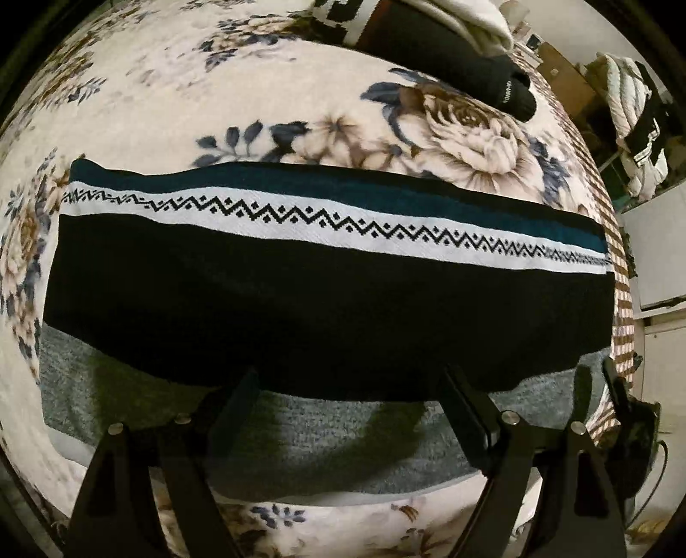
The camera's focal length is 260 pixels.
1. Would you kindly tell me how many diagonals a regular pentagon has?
A regular pentagon has five diagonals.
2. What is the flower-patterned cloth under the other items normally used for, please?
Covering a bed or similar surface
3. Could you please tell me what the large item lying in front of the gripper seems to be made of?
It seems to be made of a soft knitted or woven fabric.
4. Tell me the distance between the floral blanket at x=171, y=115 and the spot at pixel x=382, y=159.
205 mm.
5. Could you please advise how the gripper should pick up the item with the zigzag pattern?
Please pinch it gently by an edge and lift slowly, so that it doesn't bunch up or drag the cover beneath it.
